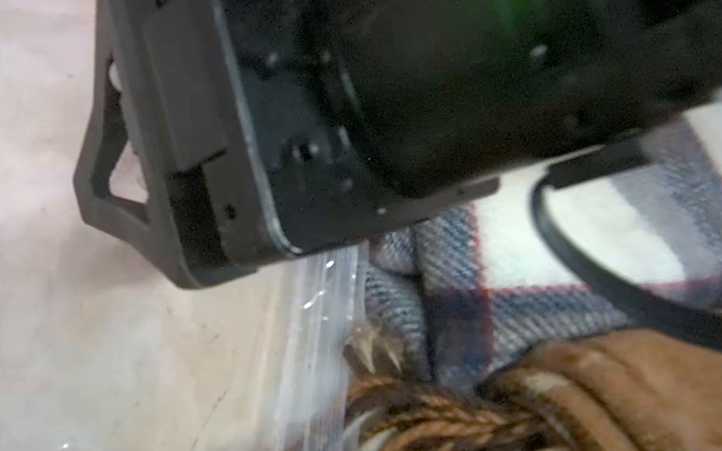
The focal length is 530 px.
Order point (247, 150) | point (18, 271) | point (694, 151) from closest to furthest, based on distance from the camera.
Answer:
point (247, 150) → point (18, 271) → point (694, 151)

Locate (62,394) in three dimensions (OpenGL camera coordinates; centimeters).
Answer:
(-8.4, -4.4, -13.4)

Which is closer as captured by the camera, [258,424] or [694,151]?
[258,424]

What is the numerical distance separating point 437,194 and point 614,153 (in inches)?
1.21

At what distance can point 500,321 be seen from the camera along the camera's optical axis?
0.17 m

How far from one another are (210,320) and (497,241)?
0.320ft

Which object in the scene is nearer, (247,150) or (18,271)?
(247,150)

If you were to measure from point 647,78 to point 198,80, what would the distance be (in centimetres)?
6.6

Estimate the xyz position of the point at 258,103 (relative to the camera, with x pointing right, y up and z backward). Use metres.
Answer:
(-0.017, 0.018, -0.085)

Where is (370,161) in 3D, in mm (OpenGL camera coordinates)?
(1, 11, -103)

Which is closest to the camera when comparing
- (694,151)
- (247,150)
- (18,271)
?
(247,150)

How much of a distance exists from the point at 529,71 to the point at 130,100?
0.07m

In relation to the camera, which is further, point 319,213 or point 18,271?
point 18,271

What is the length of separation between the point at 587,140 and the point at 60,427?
13.8 cm

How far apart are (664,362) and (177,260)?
0.15 m

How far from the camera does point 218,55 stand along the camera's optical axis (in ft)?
0.27

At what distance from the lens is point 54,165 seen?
0.18 meters

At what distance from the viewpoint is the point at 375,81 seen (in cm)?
9.7

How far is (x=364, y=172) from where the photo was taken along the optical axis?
0.334 feet

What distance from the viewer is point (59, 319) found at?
14.7cm

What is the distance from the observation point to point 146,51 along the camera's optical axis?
9.3 centimetres

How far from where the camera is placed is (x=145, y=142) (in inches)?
3.77

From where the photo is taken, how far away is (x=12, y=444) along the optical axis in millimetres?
121
